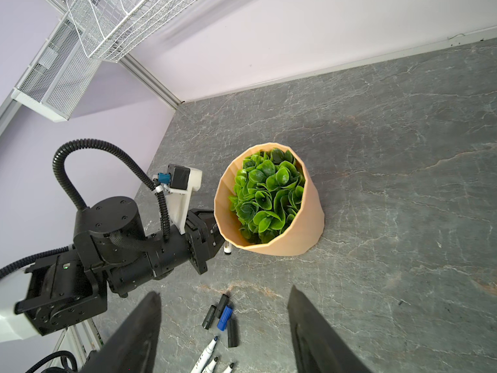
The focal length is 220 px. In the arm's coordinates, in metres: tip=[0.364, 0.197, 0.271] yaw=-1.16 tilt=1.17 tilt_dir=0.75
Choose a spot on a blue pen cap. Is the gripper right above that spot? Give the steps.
Blue pen cap: at (228, 309)
Spot straight below the gripper: (353, 321)
Error right in the image ≈ -0.182 m
Error up in the image ≈ 0.020 m
Image right, in the arm's axes = (cos(yaw), sin(yaw)) = (cos(-1.16), sin(-1.16)) = (0.399, -0.917)
Image up, in the arm's axes = (-sin(yaw), cos(yaw)) = (0.917, 0.399)
Move = error right * image right + error up * image up = -0.182 * (0.399, -0.917) + 0.020 * (0.917, 0.399) = (-0.054, 0.175) m
Goal = tip + move = (0.364, 0.197) + (-0.054, 0.175) = (0.310, 0.372) m
Distance to move = sqrt((-0.054)^2 + 0.175^2) = 0.183 m
Lined up (within 0.02 m)? 0.183 >= 0.02, so no
